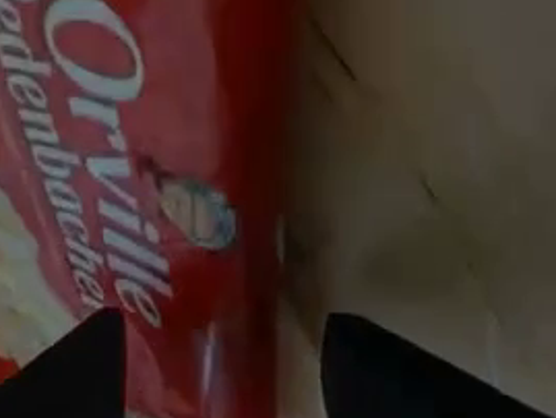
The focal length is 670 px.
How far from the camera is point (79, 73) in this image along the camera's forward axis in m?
0.090

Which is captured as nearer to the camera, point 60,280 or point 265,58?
point 265,58

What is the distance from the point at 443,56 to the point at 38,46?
54mm

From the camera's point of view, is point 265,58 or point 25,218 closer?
point 265,58

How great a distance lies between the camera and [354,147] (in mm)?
95

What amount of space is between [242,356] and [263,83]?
0.154 feet

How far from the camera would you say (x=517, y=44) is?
81mm

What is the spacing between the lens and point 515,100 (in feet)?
0.276

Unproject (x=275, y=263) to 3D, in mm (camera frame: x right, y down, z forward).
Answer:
(-1, 8, 103)

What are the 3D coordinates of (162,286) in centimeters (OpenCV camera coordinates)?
(-1.9, 1.2, 10.5)

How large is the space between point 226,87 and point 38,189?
0.043m

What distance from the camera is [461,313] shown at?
103mm

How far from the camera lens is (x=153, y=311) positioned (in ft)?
0.360

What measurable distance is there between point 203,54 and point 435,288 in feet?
0.161

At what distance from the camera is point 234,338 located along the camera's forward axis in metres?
0.107

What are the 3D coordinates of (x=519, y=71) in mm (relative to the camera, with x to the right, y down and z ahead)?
(27, -16, 82)

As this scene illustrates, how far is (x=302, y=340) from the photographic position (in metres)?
0.119

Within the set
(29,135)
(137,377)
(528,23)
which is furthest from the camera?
(137,377)

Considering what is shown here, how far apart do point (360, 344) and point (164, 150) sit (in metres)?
0.037

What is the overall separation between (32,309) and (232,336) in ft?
0.159

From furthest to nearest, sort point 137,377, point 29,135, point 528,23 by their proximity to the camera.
point 137,377 → point 29,135 → point 528,23

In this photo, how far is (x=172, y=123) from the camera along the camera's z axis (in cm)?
8.8

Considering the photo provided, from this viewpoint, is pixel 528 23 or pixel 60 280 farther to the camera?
pixel 60 280
